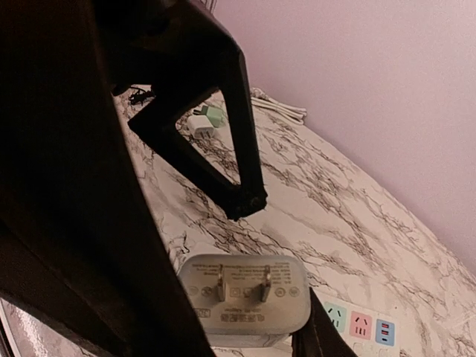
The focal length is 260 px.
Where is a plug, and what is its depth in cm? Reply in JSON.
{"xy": [198, 124], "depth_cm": 47.7}
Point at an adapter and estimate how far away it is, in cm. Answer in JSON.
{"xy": [250, 300], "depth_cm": 7.1}
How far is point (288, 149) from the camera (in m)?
0.542
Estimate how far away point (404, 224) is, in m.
0.461
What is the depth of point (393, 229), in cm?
44.1
